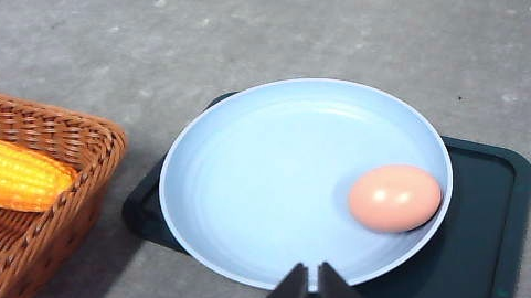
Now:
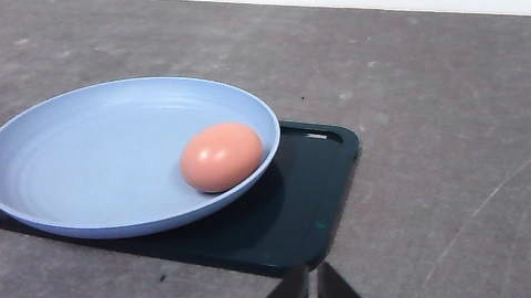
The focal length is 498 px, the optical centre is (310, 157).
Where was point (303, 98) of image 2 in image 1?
[460, 99]
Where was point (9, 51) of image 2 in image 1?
[150, 15]
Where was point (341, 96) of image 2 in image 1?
[504, 98]
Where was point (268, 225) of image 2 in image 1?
[442, 281]
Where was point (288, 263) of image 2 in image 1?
out of view
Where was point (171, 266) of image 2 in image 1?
out of view
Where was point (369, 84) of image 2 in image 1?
out of view
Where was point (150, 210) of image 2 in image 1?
[321, 249]
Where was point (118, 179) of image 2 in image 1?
[284, 204]
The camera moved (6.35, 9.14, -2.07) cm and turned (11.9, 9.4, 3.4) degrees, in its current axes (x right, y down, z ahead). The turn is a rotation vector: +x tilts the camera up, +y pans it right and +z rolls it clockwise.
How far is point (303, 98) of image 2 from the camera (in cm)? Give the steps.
Same point in image 1: (460, 99)
Lens distortion: small
Corrected for the turn = (460, 99) rotated by (-11.9, -9.4, -3.4) degrees = (373, 197)
Shift in y = 197 - 98 = 99 px
Pixels from centre = 197 - 157 = 40 px
Depth = (focal length · move down - pixels from centre · move ahead) / shift = (498 · 9.14 - 40 · (-2.07)) / 99 = (4551.72 - (-82.8)) / 99 = 4634.52 / 99 = 46.8 cm
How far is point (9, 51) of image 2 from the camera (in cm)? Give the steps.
Same point in image 1: (150, 15)
Lens distortion: small
Corrected for the turn = (150, 15) rotated by (-11.9, -9.4, -3.4) degrees = (56, 129)
Shift in y = 129 - 51 = 78 px
Pixels from centre = 129 - 157 = -28 px
Depth = (focal length · move down - pixels from centre · move ahead) / shift = (498 · 9.14 - (-28) · (-2.07)) / 78 = (4551.72 - 57.96) / 78 = 4493.76 / 78 = 57.6 cm
